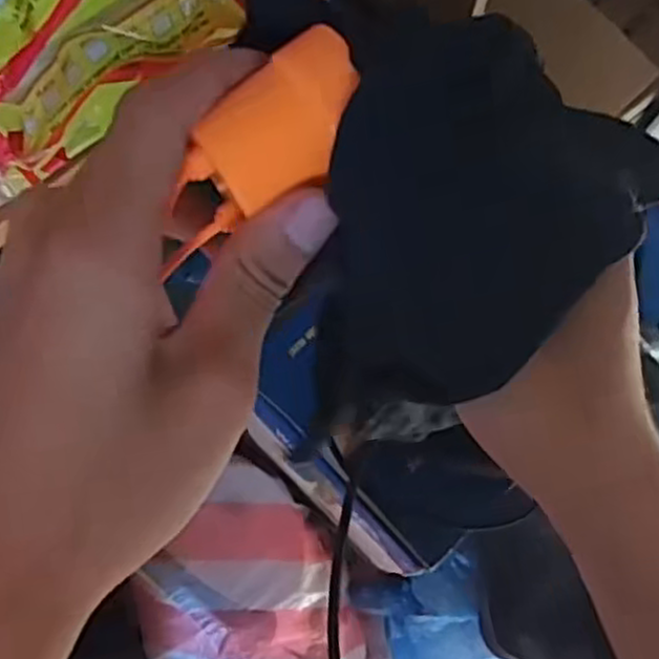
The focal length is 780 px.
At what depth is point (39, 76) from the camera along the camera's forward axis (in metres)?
0.340

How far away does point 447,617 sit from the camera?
2.612 ft

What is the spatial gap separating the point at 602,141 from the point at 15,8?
7.92 inches

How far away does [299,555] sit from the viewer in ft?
2.454

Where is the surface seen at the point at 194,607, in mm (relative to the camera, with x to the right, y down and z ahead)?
(-127, 260, 700)

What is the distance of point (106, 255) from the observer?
0.582 ft

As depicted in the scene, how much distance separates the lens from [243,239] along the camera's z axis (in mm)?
210

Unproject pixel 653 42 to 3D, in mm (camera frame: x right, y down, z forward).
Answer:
(318, -278, 816)

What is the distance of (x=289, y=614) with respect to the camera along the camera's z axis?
2.437ft

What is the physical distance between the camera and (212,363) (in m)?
0.196

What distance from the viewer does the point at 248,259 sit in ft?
0.682

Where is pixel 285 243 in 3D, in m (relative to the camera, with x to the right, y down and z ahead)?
(-0.012, -0.021, 0.207)

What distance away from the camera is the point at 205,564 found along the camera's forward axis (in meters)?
0.717

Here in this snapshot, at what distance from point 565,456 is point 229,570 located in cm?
54.6
